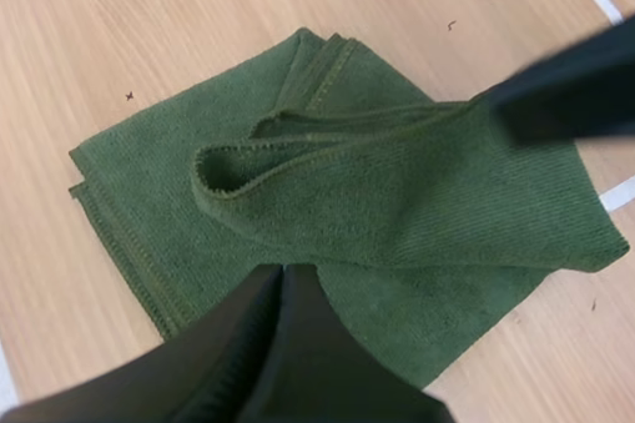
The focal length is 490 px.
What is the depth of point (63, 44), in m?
0.287
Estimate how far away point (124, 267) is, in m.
0.243
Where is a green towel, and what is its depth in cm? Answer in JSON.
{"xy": [458, 233], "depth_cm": 24.0}
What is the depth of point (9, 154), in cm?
25.8
